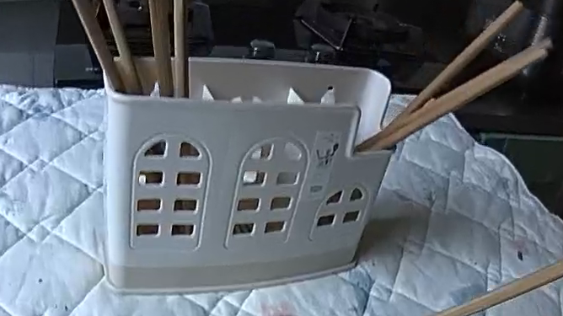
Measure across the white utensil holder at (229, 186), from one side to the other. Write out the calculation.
Physical size ≈ 15.5 cm
Edge pixels: (247, 61), (247, 286)
Size in pixels = 286 − 61 = 225 px
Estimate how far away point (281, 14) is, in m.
1.06
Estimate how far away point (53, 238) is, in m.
0.36
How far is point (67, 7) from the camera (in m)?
0.87
